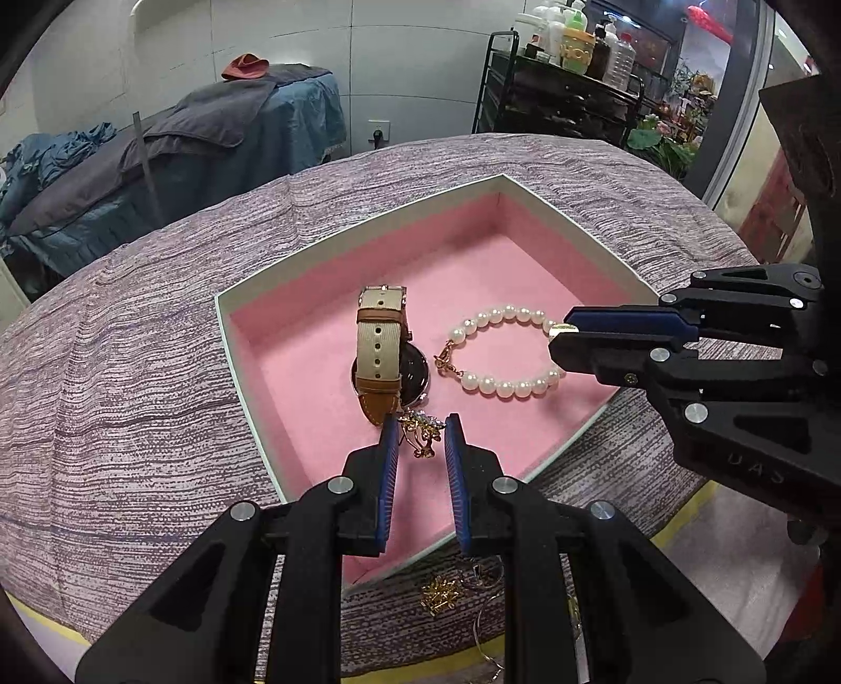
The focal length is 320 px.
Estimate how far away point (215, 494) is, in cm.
13.0
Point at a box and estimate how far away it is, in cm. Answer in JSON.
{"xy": [465, 250], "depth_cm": 22.1}
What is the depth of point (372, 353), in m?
0.120
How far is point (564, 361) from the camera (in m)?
0.124
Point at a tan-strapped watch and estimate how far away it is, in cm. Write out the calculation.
Position in the image: (383, 333)
Endpoints: (379, 425), (386, 285)
Apparent span = sqrt((386 - 379)^2 + (425 - 285)^2) = 140 px
Actual span: about 5.7 cm
Distance = focal length * actual span / apparent span = 320 * 5.7 / 140 = 13.0 cm
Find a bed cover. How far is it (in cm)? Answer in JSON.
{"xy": [299, 124], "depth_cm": 60.0}
